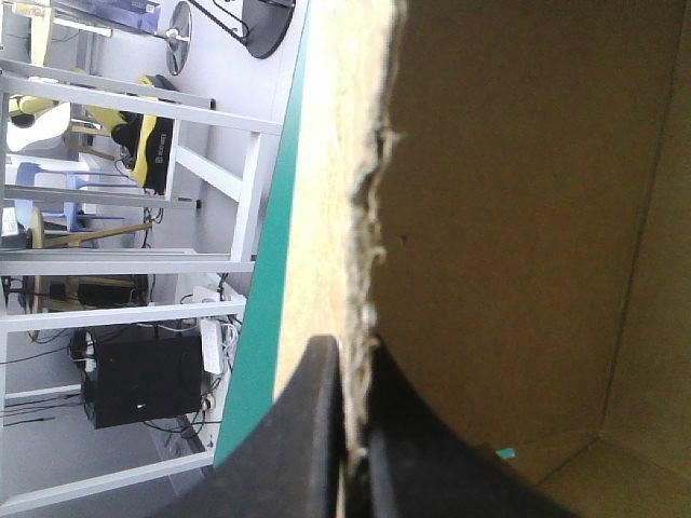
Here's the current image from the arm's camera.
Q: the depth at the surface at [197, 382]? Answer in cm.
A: 227.7
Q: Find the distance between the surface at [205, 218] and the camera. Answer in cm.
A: 271.5
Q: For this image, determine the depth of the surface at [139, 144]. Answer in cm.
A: 295.6
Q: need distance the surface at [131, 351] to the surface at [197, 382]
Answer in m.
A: 0.315
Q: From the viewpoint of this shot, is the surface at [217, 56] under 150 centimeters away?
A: No
